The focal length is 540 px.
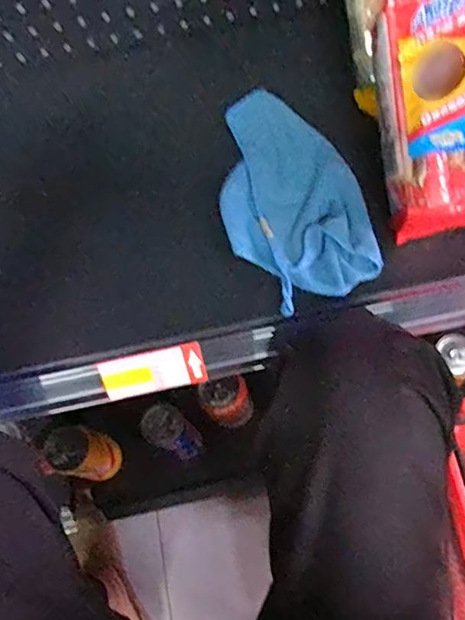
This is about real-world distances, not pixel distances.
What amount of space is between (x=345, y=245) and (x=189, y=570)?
1.873 ft

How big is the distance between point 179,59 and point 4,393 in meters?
0.41

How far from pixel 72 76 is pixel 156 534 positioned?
0.62 m

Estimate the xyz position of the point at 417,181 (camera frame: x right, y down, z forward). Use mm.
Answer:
(153, -104, 450)

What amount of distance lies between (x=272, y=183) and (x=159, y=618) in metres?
0.64

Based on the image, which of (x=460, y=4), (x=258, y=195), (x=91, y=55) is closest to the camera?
(x=460, y=4)

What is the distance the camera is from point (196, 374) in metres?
0.50

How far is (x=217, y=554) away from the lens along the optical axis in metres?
0.80

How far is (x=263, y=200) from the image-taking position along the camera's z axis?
533mm

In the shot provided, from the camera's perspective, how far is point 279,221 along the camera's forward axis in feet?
1.71

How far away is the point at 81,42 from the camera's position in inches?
24.52

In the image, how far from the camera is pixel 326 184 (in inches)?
20.90

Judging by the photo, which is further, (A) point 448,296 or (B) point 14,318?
(B) point 14,318

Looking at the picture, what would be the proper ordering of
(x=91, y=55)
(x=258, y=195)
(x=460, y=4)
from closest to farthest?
1. (x=460, y=4)
2. (x=258, y=195)
3. (x=91, y=55)

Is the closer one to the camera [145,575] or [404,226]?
[404,226]

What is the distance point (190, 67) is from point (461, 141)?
1.124 ft

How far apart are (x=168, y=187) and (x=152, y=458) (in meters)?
0.38

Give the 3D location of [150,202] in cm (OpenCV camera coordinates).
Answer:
(-10.3, -13.5, 74.5)

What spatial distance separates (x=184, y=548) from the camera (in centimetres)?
80.9

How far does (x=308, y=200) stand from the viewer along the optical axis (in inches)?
20.78

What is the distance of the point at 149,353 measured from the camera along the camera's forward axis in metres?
0.50

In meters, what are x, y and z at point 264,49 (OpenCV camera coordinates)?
(0.040, -0.287, 0.651)
